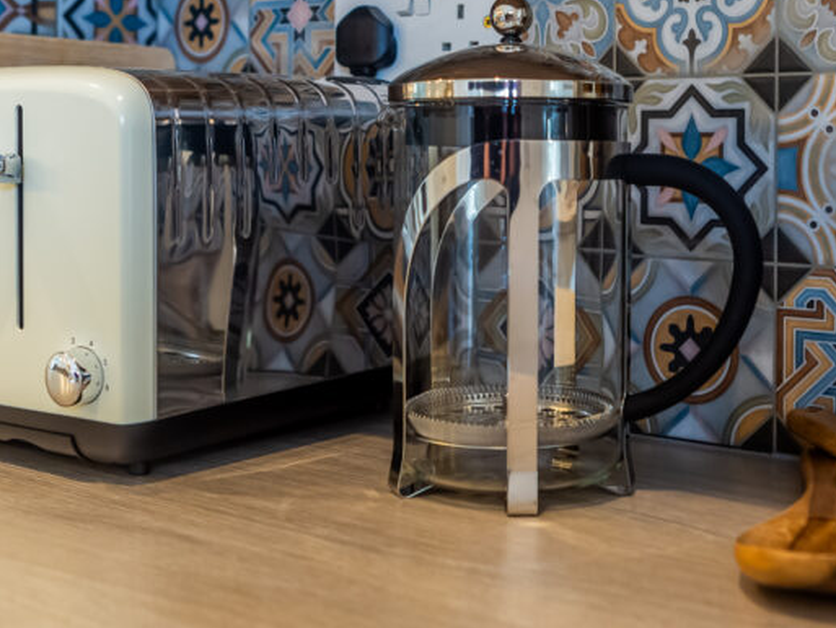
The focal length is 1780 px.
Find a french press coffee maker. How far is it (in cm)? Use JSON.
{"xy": [527, 269], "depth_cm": 76.7}
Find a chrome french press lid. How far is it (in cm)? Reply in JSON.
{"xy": [509, 69], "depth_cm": 77.4}
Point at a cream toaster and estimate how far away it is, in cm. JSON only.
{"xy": [108, 253], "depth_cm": 81.6}
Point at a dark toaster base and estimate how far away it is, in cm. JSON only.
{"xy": [129, 436], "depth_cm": 81.7}
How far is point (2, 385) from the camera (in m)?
0.86
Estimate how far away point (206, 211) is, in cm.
84.3
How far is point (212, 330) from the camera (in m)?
0.85
